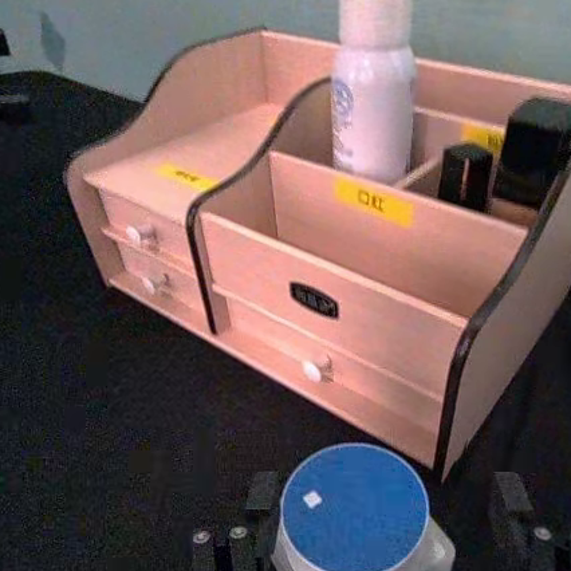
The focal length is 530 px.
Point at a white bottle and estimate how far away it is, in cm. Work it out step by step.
Pixel: (374, 101)
Edges: (331, 91), (412, 91)
Span in pixels = 412 - 331 = 81 px
Actual span: about 4.1 cm
Distance = focal length * actual span / span in pixels = 530 * 4.1 / 81 = 26.8 cm
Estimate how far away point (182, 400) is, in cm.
30.0
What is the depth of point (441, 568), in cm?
20.1
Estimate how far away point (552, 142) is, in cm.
23.1
